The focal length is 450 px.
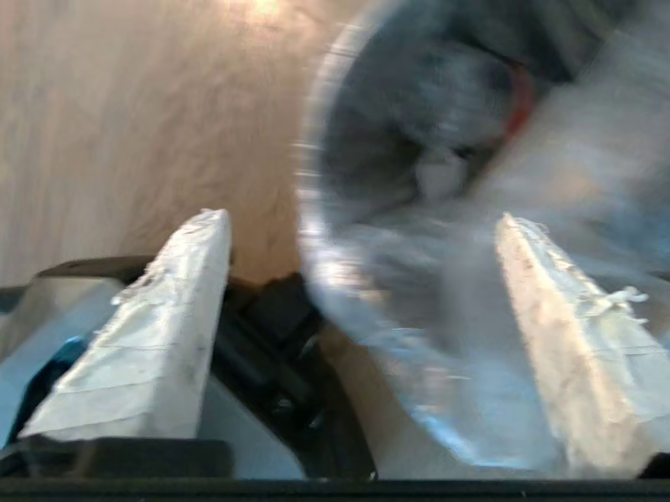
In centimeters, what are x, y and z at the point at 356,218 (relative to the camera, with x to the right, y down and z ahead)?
(1.2, -1.8, 25.2)

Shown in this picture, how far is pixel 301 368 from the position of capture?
1.505 feet

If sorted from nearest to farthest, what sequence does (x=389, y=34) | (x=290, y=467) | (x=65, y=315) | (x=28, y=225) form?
(x=389, y=34) < (x=290, y=467) < (x=65, y=315) < (x=28, y=225)

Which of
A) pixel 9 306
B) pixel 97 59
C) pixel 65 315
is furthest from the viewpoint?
pixel 97 59

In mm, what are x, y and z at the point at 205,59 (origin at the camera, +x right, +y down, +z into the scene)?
(-170, -251, 587)

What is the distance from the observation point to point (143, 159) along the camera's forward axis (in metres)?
0.666

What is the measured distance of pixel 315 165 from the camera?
0.227m

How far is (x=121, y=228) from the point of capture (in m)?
0.722

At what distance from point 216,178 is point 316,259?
0.429m

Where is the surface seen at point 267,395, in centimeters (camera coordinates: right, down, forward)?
(-5.9, 12.8, 39.6)

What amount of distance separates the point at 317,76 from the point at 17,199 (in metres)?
0.639

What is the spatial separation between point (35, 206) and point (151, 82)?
1.187 feet

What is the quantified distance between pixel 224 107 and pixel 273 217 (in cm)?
15.9

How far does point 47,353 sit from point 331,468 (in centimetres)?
32.2

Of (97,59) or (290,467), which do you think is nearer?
(290,467)

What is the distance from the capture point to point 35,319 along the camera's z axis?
470 millimetres

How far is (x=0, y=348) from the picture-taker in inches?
20.46

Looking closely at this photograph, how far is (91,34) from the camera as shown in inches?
25.61

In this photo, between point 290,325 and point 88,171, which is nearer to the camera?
point 290,325

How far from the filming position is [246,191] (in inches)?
23.86

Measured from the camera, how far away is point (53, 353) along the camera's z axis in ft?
1.520

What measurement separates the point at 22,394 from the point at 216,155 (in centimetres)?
37.4

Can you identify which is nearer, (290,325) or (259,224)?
(290,325)
